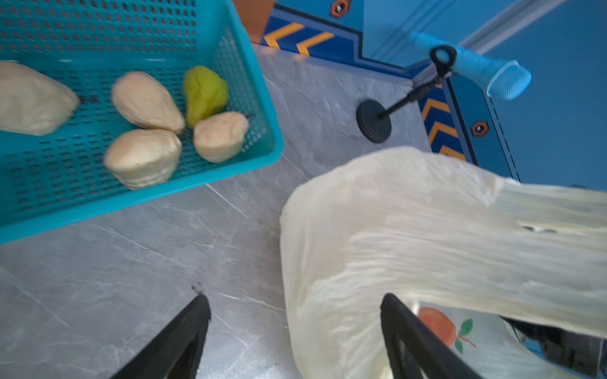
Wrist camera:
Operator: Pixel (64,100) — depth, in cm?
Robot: Roughly 25.4 centimeters.
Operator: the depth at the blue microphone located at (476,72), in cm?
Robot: Close to 36.6 centimeters.
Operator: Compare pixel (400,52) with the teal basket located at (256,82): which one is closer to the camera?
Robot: It looks like the teal basket located at (256,82) is nearer.
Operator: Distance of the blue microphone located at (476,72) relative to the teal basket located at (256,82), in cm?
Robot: Just about 37.5 centimeters.
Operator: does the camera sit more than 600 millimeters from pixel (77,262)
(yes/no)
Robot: no
